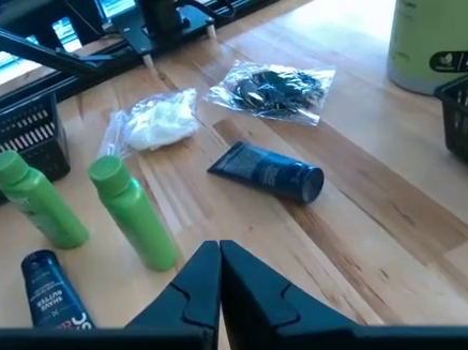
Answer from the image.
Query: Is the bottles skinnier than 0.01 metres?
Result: no
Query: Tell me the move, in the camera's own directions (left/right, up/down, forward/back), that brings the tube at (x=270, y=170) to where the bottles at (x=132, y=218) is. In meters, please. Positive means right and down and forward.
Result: [-0.101, 0.034, -0.055]
